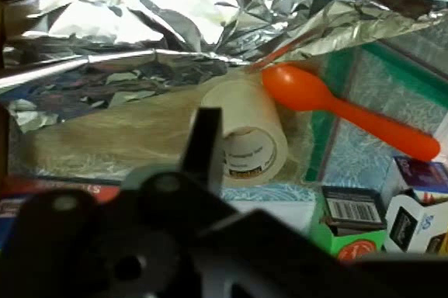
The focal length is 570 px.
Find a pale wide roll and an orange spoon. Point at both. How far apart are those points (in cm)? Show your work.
Pale wide roll: at (250, 119), depth ≈ 36.8 cm
Orange spoon: at (295, 87), depth ≈ 40.2 cm
Gap across the image ≈ 3.7 cm
Depth gap = 40.2 - 36.8 = 3.4 cm
Distance = √(gap across the image² + depth gap²) = √(3.7² + 3.4²) = 5.0 cm
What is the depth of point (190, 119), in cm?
40.8
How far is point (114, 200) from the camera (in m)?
0.118
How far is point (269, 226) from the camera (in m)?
0.094
